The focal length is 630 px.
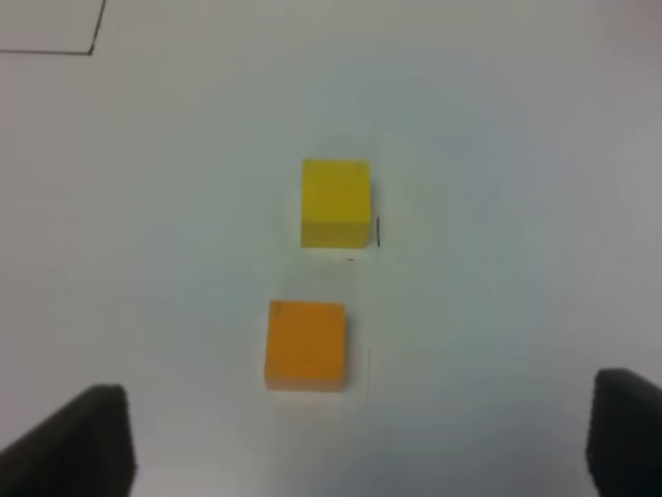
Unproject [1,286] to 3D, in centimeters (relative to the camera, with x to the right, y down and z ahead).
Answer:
(-18.7, 2.1, 36.0)

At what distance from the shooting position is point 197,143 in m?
0.411

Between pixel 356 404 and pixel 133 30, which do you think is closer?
pixel 356 404

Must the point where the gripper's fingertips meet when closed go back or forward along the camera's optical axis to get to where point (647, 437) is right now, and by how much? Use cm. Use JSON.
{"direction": "back", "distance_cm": 2.1}

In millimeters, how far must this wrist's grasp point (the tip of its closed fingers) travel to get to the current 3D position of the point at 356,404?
236

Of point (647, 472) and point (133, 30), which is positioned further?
point (133, 30)

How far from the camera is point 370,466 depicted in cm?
33.7

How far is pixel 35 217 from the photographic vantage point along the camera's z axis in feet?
1.244

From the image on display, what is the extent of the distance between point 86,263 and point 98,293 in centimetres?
2.1

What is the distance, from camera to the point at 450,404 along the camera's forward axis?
1.162 feet

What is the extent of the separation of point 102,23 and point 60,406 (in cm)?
26.7

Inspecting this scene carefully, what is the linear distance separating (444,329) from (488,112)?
16.5 cm

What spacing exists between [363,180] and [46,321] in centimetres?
19.5

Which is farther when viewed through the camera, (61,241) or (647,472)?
(61,241)

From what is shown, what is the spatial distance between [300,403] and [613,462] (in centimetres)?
25.1

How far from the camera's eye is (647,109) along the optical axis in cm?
45.5

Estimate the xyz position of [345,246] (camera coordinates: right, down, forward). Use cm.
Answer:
(0.8, -0.2, 38.5)

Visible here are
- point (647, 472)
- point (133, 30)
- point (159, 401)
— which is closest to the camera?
point (647, 472)

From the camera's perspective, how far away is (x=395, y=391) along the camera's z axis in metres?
0.354

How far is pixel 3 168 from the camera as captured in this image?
15.42 inches

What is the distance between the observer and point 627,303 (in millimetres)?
389

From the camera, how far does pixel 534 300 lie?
1.260 ft

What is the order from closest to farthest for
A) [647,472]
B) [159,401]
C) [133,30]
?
[647,472] → [159,401] → [133,30]

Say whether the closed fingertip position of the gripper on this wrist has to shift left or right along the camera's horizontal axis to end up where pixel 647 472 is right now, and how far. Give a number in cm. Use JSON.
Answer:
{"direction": "right", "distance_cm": 4.7}

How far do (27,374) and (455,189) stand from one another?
0.903 feet

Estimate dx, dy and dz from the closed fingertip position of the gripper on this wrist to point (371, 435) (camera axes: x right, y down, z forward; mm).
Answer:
(18, 71, 224)

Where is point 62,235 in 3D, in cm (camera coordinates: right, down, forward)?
(-16.0, -0.8, 37.6)
